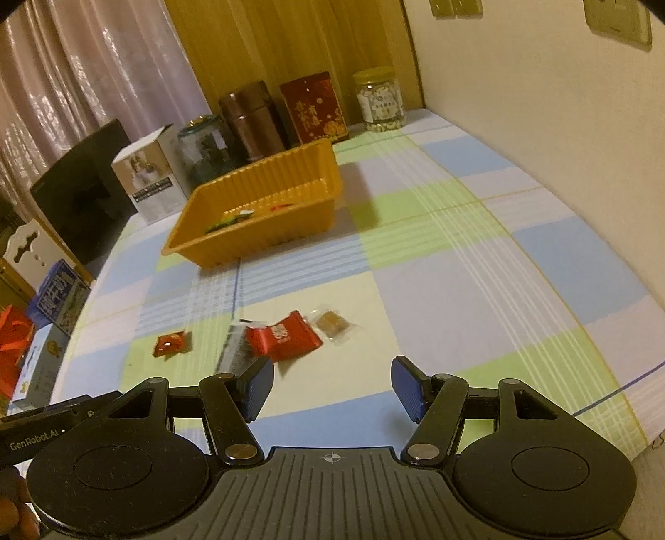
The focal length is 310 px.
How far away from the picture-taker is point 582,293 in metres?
0.242

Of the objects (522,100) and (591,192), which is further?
(522,100)

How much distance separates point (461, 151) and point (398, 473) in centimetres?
56.4

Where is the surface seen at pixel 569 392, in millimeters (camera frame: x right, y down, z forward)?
(196, 86, 190)

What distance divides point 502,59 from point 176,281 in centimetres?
62.1

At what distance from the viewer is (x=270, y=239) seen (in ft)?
1.379

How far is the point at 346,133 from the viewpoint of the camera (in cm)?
62.7

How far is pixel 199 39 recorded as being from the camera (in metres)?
0.478

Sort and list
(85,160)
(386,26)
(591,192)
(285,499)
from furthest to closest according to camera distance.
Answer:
(85,160)
(386,26)
(591,192)
(285,499)

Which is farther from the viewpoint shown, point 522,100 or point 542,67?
point 522,100

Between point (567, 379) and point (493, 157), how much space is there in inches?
15.84

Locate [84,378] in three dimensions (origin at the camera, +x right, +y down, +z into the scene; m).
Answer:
(-0.388, 0.142, 0.357)

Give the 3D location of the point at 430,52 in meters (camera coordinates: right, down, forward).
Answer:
(0.217, -0.521, 0.516)

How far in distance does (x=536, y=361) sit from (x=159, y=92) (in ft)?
5.744

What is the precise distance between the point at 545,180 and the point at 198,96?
1500 millimetres

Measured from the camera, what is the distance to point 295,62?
0.567 m

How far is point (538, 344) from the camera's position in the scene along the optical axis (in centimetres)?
22.9

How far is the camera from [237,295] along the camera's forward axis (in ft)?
1.276

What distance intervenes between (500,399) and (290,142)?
2.462ft

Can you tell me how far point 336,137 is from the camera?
2.062ft

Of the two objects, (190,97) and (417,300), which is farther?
(190,97)

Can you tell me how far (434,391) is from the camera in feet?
0.303

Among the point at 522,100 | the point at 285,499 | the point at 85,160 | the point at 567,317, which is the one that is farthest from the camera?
the point at 85,160
